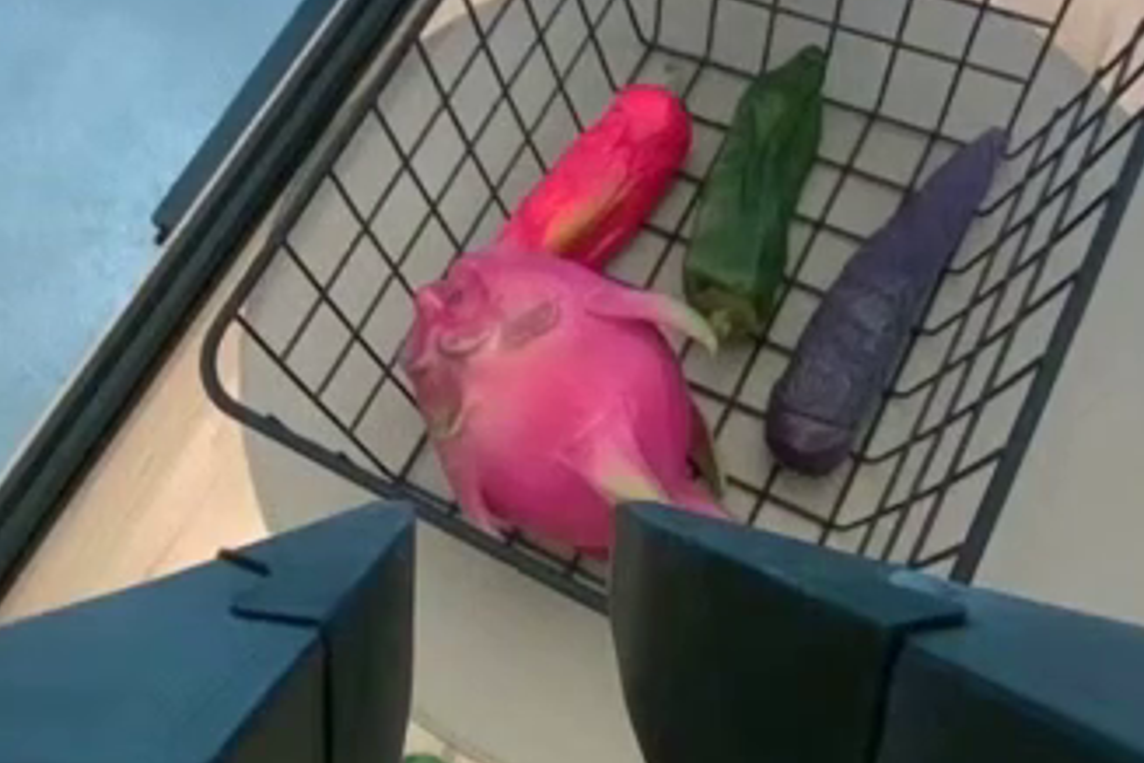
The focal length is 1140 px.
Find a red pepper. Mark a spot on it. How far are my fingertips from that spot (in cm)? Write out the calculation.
Where the fingertips would meet: pixel (520, 558), depth: about 11.0 cm
Red pepper: pixel (606, 169), depth: about 45.0 cm
Ahead = object depth - fingertip depth = 45.0 - 11.0 = 34.0 cm
Right of the fingertips: about 6.6 cm
Down from the fingertips: about -9.5 cm
Straight-line distance = sqrt(ahead^2 + right^2 + down^2) = sqrt(34.0^2 + 6.6^2 + (-9.5)^2) = 35.9 cm
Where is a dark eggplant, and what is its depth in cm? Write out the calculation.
Location: (879, 302)
Opposite edges: (842, 271), (925, 315)
Span in pixels = sqrt((925 - 842)^2 + (315 - 271)^2) = 94 px
Actual span: about 3.3 cm
Depth = focal length * actual span / span in pixels = 1140 * 3.3 / 94 = 40.0 cm
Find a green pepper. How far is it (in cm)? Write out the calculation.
Location: (757, 194)
Opposite edges: (708, 178), (800, 200)
Span in pixels = sqrt((800 - 708)^2 + (200 - 178)^2) = 95 px
Actual span: about 3.6 cm
Depth = focal length * actual span / span in pixels = 1140 * 3.6 / 95 = 43.2 cm
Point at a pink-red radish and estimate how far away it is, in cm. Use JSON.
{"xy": [565, 386], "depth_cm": 35.4}
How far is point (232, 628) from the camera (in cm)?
6.5
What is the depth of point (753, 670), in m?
0.076
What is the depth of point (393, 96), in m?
0.527
